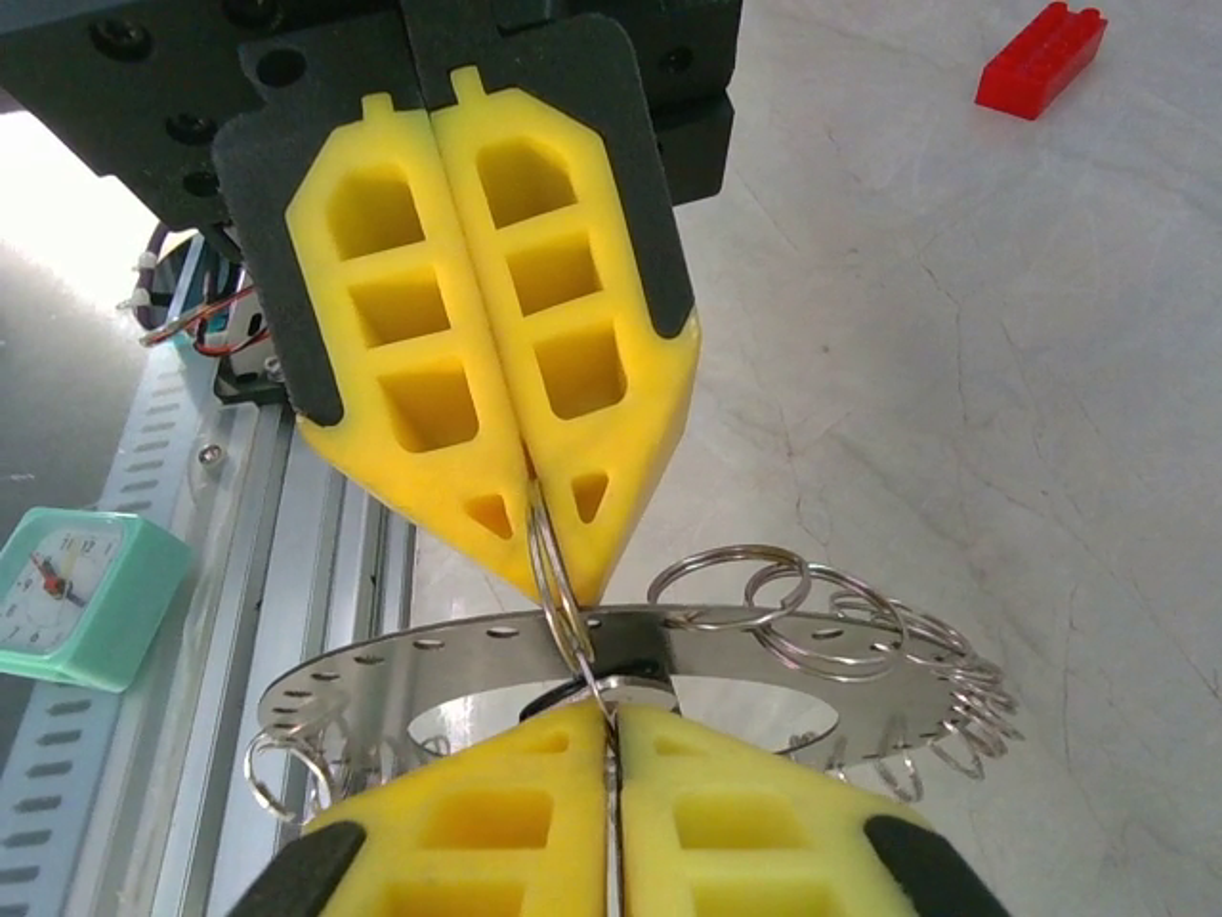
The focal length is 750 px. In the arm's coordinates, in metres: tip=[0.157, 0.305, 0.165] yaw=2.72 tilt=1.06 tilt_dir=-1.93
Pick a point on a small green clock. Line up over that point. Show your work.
Small green clock: at (90, 581)
Where the gripper would land: (675, 874)
Gap right in the picture ≈ -0.208 m
Gap up in the picture ≈ 0.095 m
Picture right, in the arm's axes = (cos(yaw), sin(yaw)) = (cos(2.72), sin(2.72)) = (-0.912, 0.409)
Picture up, in the arm's axes = (-sin(yaw), cos(yaw)) = (-0.409, -0.912)
Move = gap right · picture right + gap up · picture up = -0.208 · (-0.912, 0.409) + 0.095 · (-0.409, -0.912) = (0.151, -0.172) m
New position = tip + move = (0.157, 0.305) + (0.151, -0.172) = (0.308, 0.133) m
Length of the move = √(0.151² + (-0.172)²) = 0.229 m
Already lined up (within 0.02 m)? 0.229 ≥ 0.02, so no
